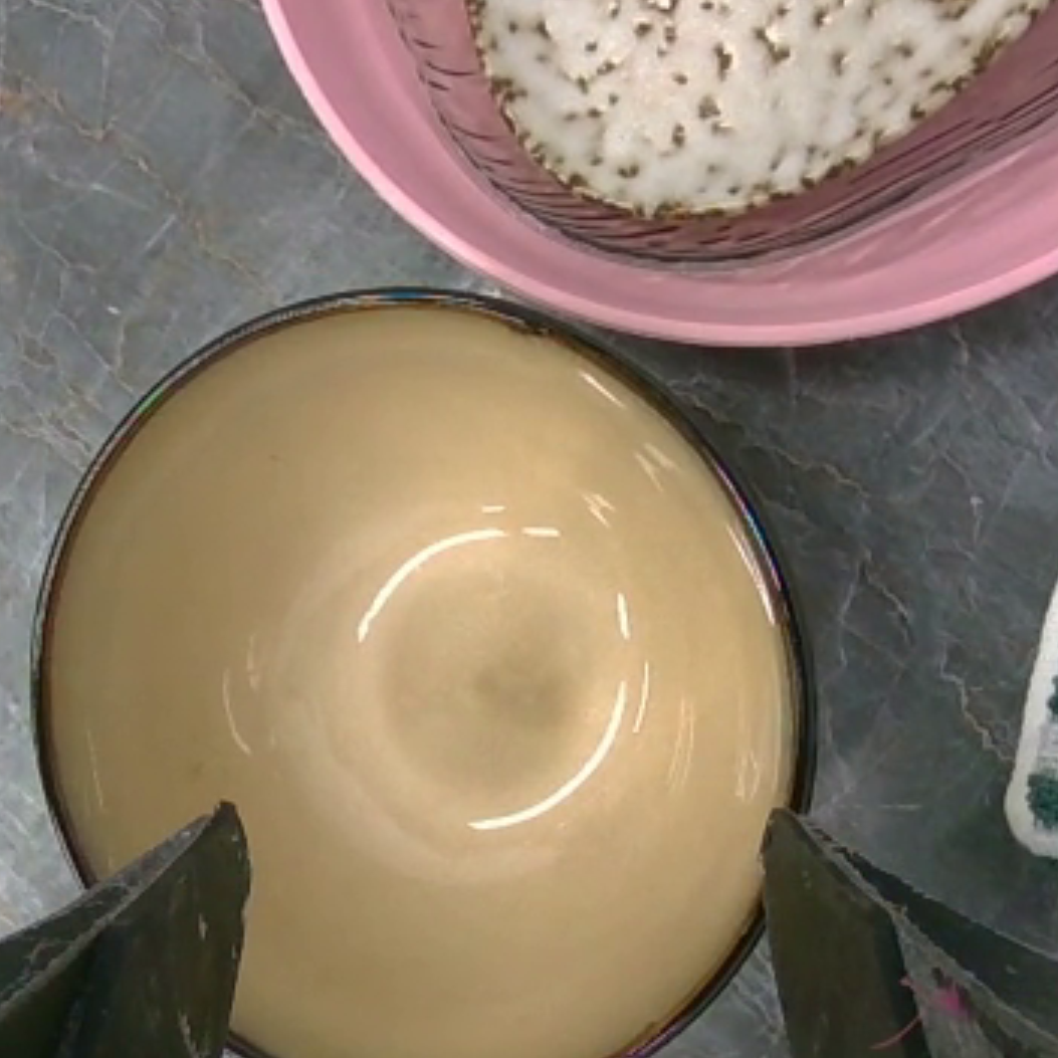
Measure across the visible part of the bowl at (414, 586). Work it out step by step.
True span ≈ 12.8 cm
Opposite edges: (153, 389), (703, 1005)
Apparent span = √((703 − 153)² + (1005 − 389)²) = 826 px
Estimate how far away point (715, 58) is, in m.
0.206
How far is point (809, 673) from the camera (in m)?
0.166
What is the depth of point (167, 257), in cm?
25.5
